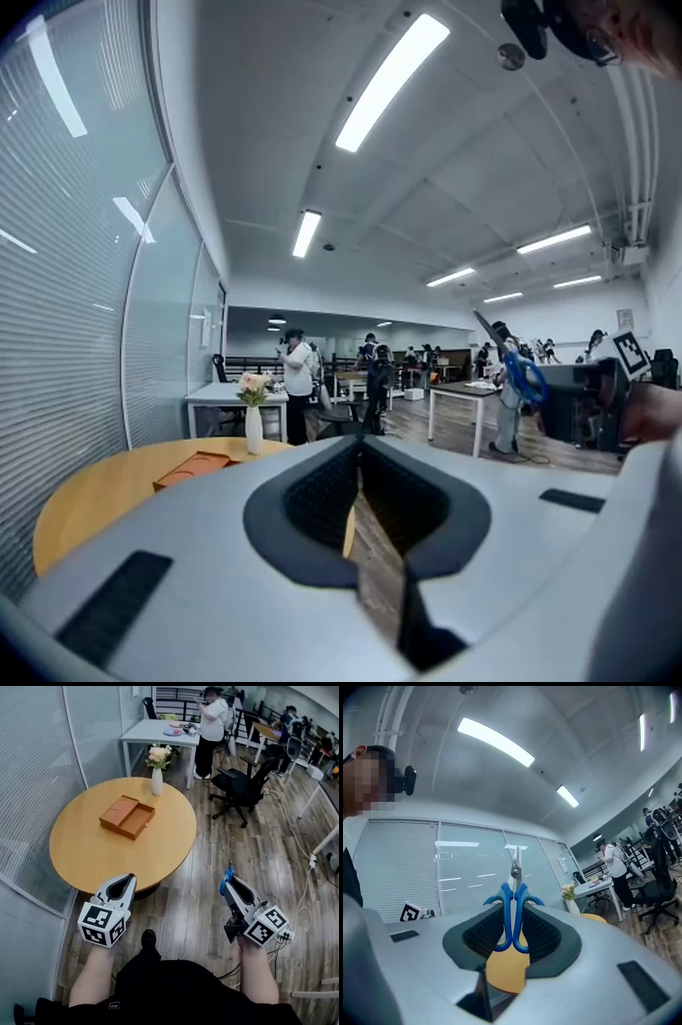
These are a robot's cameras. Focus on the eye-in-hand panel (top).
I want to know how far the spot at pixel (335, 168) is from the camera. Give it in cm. 236.5 centimeters.
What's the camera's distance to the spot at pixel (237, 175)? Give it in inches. 85.5 inches from the camera.
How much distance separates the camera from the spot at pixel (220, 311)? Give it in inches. I'd estimate 131.1 inches.
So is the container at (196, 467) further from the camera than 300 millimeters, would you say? Yes
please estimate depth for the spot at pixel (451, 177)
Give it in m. Approximately 2.275 meters.
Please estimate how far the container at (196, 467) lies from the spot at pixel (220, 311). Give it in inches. They're about 134.7 inches apart.
